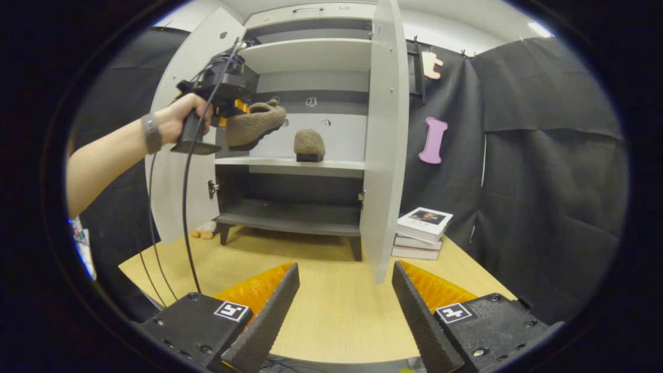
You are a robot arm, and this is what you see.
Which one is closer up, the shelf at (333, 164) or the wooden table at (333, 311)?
The wooden table sits closer.

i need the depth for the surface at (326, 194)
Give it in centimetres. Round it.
I'd say 77 cm.

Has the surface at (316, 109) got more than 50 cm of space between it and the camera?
Yep

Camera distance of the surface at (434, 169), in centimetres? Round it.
97 cm, roughly.

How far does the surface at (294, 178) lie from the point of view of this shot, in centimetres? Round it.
Approximately 77 cm.

